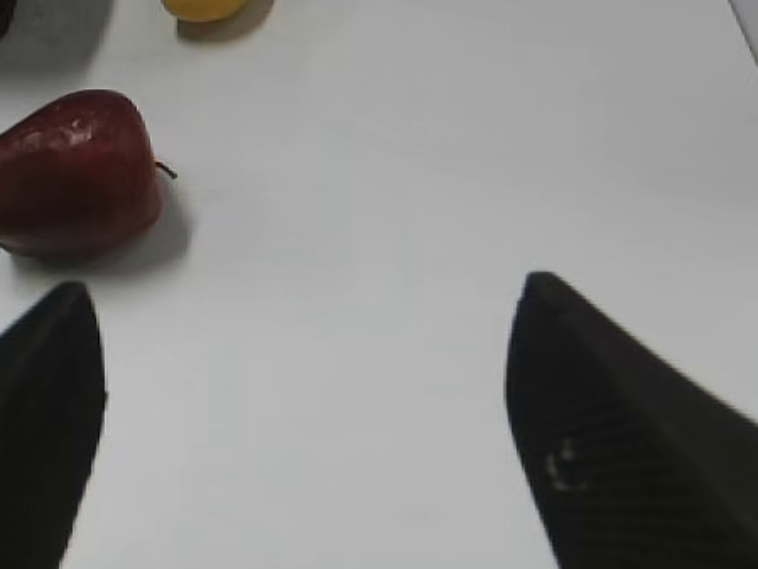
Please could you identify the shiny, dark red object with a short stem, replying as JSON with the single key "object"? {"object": "apple"}
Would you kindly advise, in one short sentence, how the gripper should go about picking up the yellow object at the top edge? Move until it is fully in view, then grip it gently by its sides.
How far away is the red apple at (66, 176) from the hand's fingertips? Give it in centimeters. Something like 24.2 centimeters.
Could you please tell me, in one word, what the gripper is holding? Nothing
